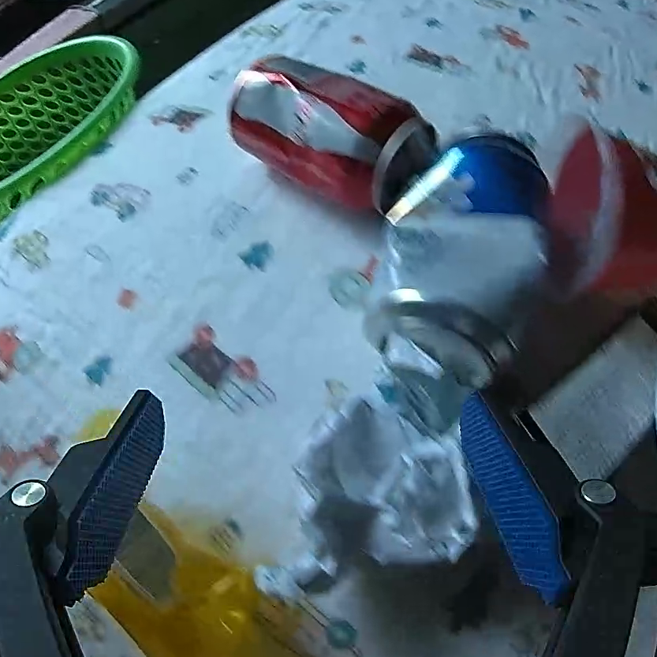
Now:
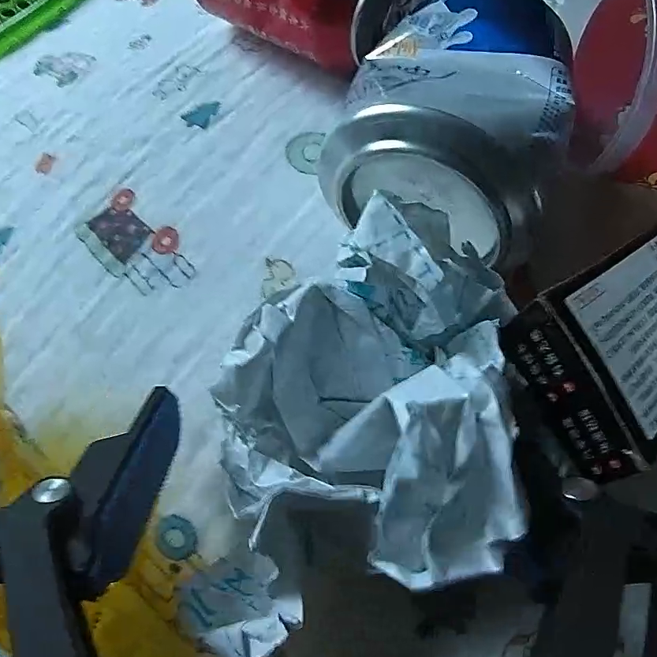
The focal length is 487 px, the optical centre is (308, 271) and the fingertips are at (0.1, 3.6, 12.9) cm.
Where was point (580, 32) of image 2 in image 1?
[554, 176]
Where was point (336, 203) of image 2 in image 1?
[374, 343]
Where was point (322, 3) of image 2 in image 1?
[348, 167]
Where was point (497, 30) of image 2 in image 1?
[488, 192]
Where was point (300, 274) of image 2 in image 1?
[349, 389]
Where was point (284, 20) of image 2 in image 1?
[317, 176]
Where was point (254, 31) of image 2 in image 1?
[290, 177]
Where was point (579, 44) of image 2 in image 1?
[555, 186]
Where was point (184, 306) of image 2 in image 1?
[270, 422]
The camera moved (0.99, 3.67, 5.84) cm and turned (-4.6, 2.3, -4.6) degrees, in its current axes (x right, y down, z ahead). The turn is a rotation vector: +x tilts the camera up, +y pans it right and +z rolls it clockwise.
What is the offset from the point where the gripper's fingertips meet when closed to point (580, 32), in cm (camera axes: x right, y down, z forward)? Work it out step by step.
Match in image 1: (554, 176)
Lens distortion: too large to triangulate
Depth ≈ 16.3 cm
Right of the camera ≈ 11.4 cm
Down from the camera ≈ -10.1 cm
Offset = (right, down, depth) − fingertips = (11.4, -10.1, 16.3) − (0.1, 3.6, 12.9) = (11.3, -13.7, 3.4) cm
Between the fingers? no
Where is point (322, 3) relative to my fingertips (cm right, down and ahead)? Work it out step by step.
Match in image 1: (348, 167)
Lens distortion: too large to triangulate
Depth ≈ 16.6 cm
Right of the camera ≈ 0.5 cm
Down from the camera ≈ -10.3 cm
Offset = (right, down, depth) − fingertips = (0.5, -10.3, 16.6) − (0.1, 3.6, 12.9) = (0.4, -13.9, 3.7) cm
Between the fingers? no
